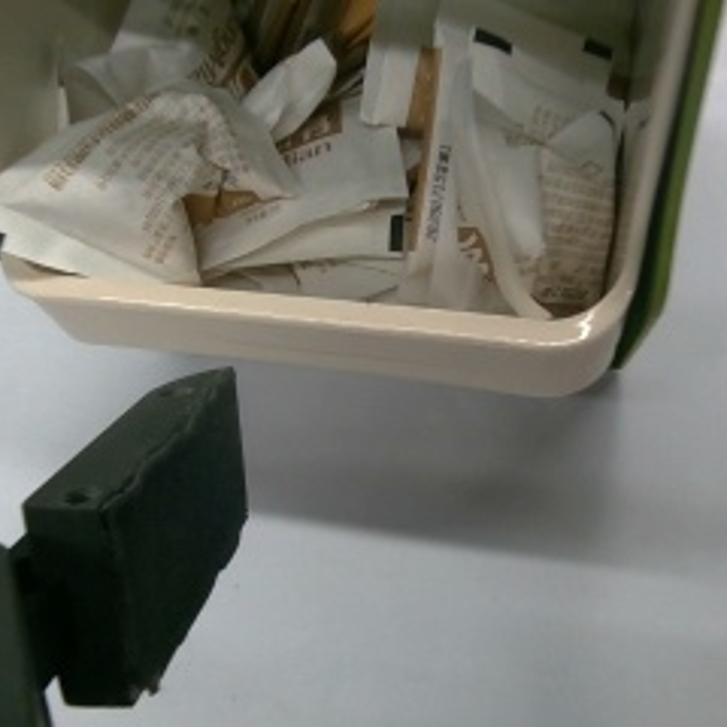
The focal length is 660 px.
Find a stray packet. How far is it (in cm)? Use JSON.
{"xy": [180, 37], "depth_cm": 16.4}
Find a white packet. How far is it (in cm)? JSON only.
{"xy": [86, 204], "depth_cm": 13.5}
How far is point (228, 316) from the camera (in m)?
0.126
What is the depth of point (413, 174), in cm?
14.6
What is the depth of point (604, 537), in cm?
15.7
